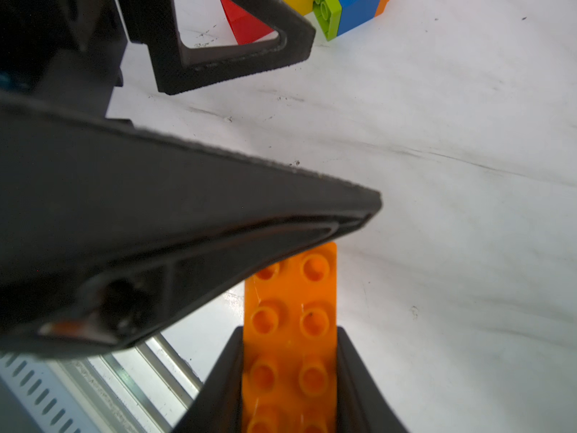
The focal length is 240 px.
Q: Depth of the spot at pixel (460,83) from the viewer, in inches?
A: 8.5 inches.
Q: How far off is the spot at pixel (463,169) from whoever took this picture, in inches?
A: 8.5 inches.
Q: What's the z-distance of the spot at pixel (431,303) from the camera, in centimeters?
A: 21.3 centimeters.
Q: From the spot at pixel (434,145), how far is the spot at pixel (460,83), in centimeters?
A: 5.9 centimeters.
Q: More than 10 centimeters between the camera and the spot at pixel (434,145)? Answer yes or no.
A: Yes.
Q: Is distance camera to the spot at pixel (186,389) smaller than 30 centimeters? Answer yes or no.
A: Yes.
